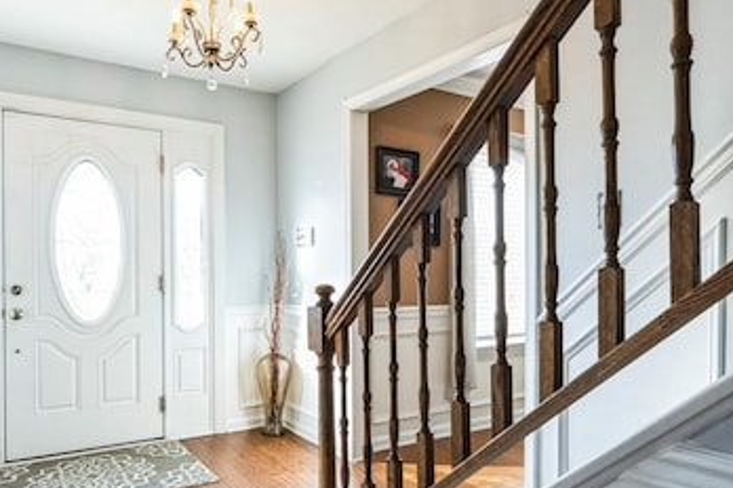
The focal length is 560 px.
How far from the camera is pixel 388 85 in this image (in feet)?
10.9

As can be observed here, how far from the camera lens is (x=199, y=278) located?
394 centimetres

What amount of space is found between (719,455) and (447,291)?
11.0ft

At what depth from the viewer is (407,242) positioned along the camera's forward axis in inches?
55.6

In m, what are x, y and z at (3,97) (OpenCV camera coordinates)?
(-2.21, -0.89, 3.20)

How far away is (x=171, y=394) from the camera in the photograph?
12.3 feet

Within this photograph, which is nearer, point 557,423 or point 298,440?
point 557,423

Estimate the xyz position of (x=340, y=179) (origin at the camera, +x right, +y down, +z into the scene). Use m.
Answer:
(-0.20, -0.41, 3.67)

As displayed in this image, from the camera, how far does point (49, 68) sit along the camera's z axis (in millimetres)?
3395

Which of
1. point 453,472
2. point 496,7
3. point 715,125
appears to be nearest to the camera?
point 453,472

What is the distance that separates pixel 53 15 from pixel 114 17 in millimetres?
329

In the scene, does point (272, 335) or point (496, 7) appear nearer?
point (496, 7)

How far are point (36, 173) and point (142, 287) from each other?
976mm

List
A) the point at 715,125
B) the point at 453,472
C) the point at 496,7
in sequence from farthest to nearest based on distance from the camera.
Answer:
the point at 496,7, the point at 715,125, the point at 453,472

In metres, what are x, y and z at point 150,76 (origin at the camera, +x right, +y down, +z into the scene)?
(-1.51, -1.15, 3.77)

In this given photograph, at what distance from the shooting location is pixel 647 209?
83.8 inches

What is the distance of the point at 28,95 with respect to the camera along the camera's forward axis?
329cm

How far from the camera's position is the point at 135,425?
3.58 metres

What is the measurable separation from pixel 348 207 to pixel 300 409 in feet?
4.98

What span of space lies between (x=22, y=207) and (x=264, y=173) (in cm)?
171

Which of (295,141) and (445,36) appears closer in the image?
(445,36)

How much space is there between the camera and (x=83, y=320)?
3.43m

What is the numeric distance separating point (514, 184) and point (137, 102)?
305 cm
